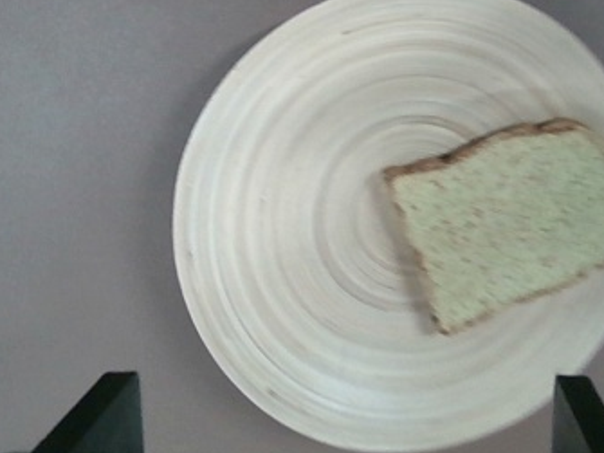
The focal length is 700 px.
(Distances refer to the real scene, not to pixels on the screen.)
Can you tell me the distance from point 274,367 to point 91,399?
12.65 inches

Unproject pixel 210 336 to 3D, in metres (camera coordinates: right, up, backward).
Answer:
(-0.054, -0.066, -0.445)

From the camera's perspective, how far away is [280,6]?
43.1 cm

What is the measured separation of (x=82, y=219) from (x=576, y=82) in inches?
12.77

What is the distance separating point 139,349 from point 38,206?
112mm

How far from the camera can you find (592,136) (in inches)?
16.67

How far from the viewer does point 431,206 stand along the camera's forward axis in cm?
44.3

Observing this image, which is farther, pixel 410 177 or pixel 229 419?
pixel 229 419

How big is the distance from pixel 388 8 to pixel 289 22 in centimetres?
6.1

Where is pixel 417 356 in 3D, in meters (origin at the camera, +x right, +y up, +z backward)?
(0.080, -0.088, -0.482)

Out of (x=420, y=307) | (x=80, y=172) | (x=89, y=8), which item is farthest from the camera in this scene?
(x=420, y=307)

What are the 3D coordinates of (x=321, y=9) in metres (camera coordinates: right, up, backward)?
(0.011, 0.124, -0.394)

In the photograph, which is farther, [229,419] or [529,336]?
[229,419]

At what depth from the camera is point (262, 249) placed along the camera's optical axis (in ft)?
1.471

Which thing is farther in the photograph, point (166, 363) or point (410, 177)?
point (166, 363)

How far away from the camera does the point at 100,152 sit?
0.445 meters

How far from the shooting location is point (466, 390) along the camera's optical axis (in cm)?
48.2

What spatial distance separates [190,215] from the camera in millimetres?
424

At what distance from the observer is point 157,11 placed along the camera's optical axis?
1.392ft

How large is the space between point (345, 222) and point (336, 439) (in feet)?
0.467

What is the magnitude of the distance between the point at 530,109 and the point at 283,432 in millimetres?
281

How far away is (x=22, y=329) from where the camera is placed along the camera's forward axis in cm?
47.1

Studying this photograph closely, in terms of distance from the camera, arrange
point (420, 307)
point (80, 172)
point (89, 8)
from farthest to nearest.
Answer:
point (420, 307) → point (80, 172) → point (89, 8)
